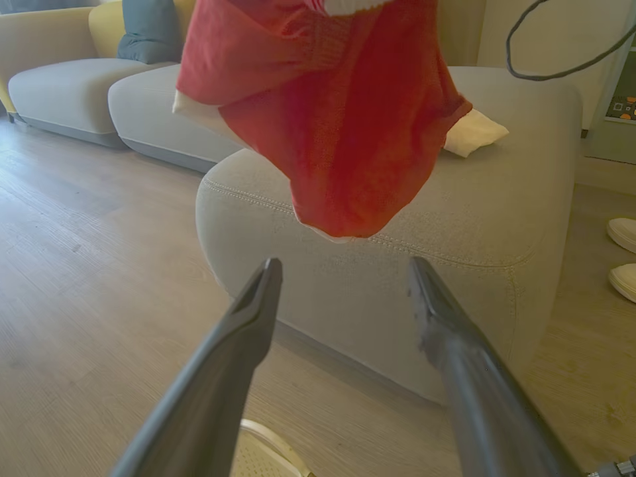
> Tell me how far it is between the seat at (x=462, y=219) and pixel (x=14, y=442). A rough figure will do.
807 mm
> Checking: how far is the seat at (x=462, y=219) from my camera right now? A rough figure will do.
356 mm, roughly.
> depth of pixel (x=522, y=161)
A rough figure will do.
About 444 mm.
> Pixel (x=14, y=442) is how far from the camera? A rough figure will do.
Roughly 582 mm.
